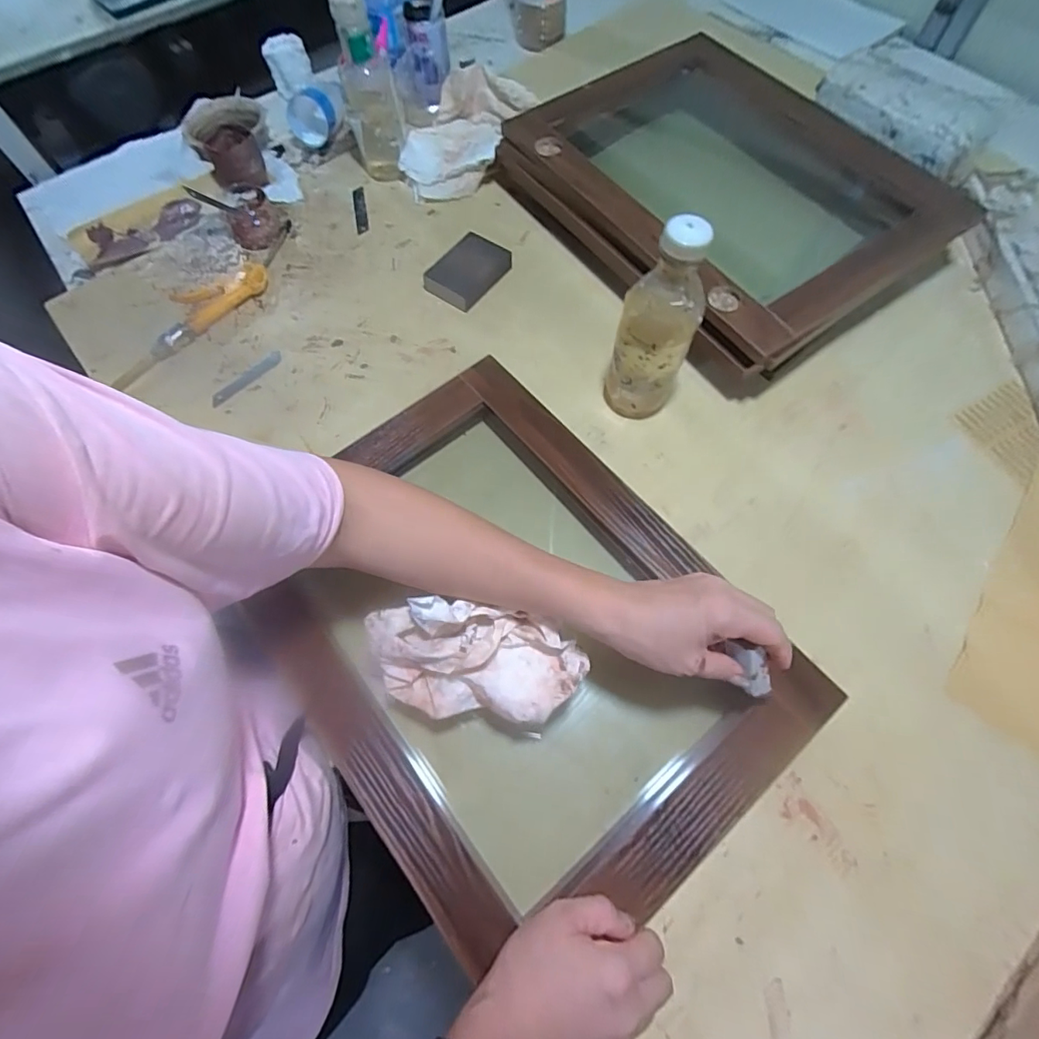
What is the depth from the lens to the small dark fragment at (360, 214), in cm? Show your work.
Opposite edges: (357, 187), (364, 234)
True size across the line of sight: about 6.8 cm
Size in the image = sqrt((364 - 357)^2 + (234 - 187)^2) = 48 px
Focal length: about 510 px
Depth = focal length * true size / size in the image = 510 * 6.8 / 48 = 72.2 cm
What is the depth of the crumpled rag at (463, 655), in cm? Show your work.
Opposite edges: (365, 628), (589, 667)
True size across the line of sight: about 17.6 cm
Size in the image = sqrt((589 - 365)^2 + (667 - 628)^2) = 227 px
Depth = focal length * true size / size in the image = 510 * 17.6 / 227 = 39.5 cm
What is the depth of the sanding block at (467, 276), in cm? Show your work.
Opposite edges: (439, 298), (495, 244)
True size across the line of sight: about 10.2 cm
Size in the image = sqrt((495 - 439)^2 + (298 - 244)^2) = 78 px
Depth = focal length * true size / size in the image = 510 * 10.2 / 78 = 66.7 cm
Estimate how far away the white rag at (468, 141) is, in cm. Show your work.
Opposite edges: (505, 77), (420, 199)
True size across the line of sight: about 21.8 cm
Size in the image = sqrt((505 - 420)^2 + (199 - 77)^2) = 149 px
Depth = focal length * true size / size in the image = 510 * 21.8 / 149 = 74.6 cm
